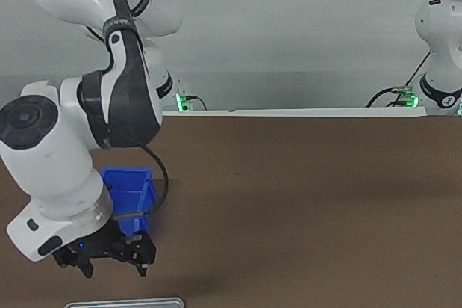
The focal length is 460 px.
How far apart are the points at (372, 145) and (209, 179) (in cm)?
42.6
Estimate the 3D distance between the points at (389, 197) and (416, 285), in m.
0.232
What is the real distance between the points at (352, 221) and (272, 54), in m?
1.023
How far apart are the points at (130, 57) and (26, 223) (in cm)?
25.6
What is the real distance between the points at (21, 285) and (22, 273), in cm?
2.7
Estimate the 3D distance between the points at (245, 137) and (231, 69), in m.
0.765
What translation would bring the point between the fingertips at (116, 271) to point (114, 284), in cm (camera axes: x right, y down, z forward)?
-7.2, 5.1, 17.4
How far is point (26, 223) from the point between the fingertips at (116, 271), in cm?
20.6
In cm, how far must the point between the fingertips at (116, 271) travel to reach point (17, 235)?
20.7
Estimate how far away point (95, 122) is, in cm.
57.6
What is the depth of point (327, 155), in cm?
116.9
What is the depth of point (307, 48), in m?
1.806
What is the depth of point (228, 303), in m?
0.929
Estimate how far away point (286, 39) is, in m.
1.765
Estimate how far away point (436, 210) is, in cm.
107.3
